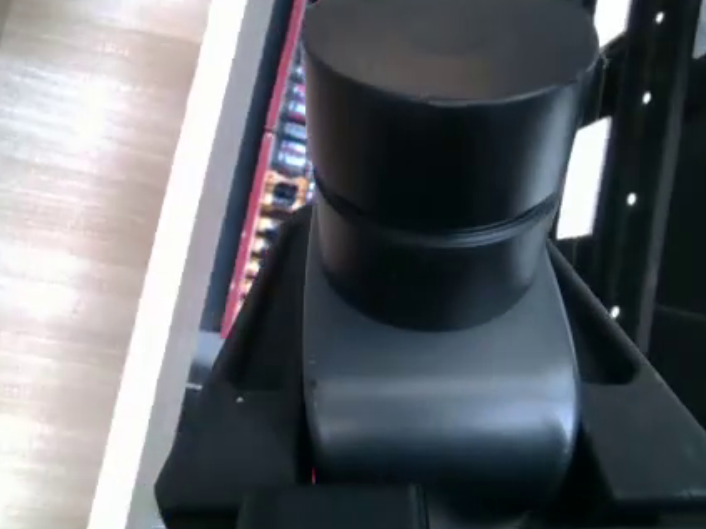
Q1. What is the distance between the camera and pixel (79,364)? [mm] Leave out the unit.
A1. 557

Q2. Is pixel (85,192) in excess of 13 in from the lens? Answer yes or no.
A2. yes

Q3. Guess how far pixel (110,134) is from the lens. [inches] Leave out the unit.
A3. 22.4

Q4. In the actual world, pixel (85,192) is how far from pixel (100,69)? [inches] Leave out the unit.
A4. 5.2

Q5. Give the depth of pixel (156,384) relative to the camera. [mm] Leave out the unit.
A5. 383

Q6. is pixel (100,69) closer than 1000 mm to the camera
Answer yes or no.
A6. yes

